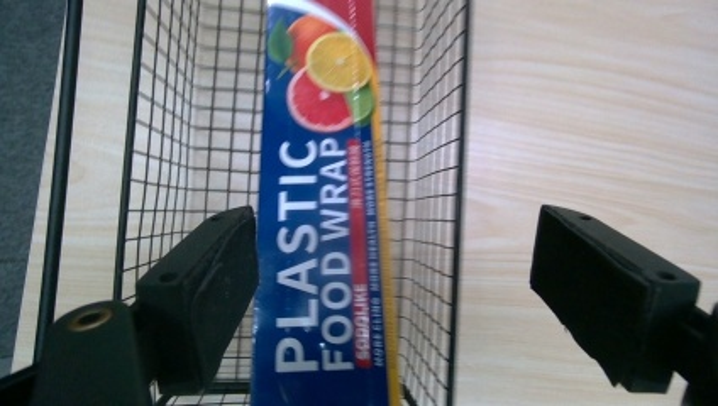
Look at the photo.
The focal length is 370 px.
The spot at [325, 29] is at a depth of 0.164 meters.
A string stretched from the spot at [314, 127] to the spot at [502, 117] would measure 0.168 meters.
The estimated distance from the spot at [579, 80] to the spot at [197, 159] is 0.279 meters.
Comparing how far the spot at [502, 117] and the spot at [314, 127] are from the camera, the farther is the spot at [502, 117].
The distance between the lens and the spot at [197, 159] is 0.231 meters.
Relative to the camera, the spot at [579, 80] sits at a depth of 0.274 meters.
